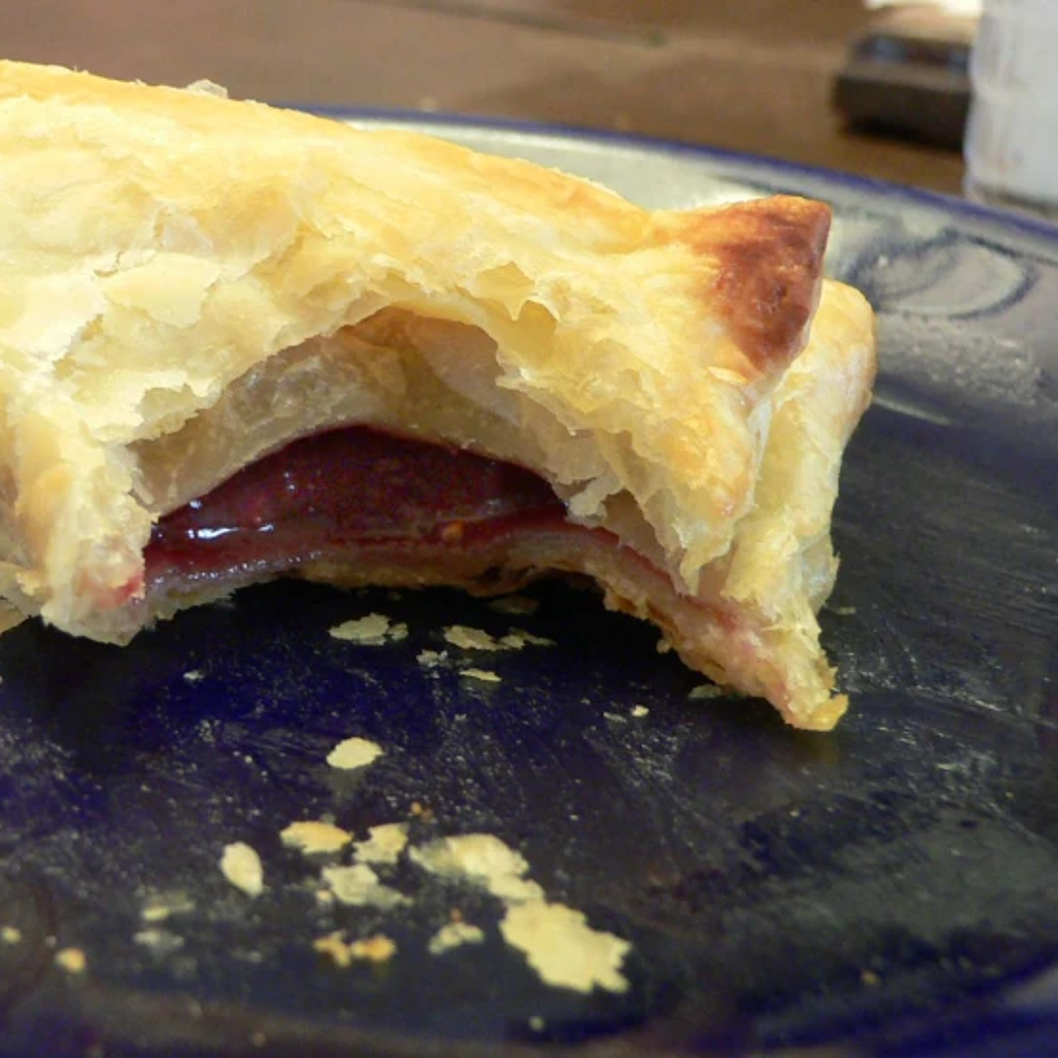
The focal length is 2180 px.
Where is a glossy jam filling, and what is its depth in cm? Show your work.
Position in the image: (352, 503)
Edge pixels: (157, 526), (547, 484)
Size in the image = √((547 − 157)² + (526 − 484)²) = 392 px
Real size ≈ 3.8 cm
Depth = focal length × real size ÷ size in the image = 2180 × 3.8 ÷ 392 = 21.1 cm
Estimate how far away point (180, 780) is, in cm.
17.8
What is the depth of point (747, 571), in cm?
19.8
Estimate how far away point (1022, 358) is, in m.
0.258
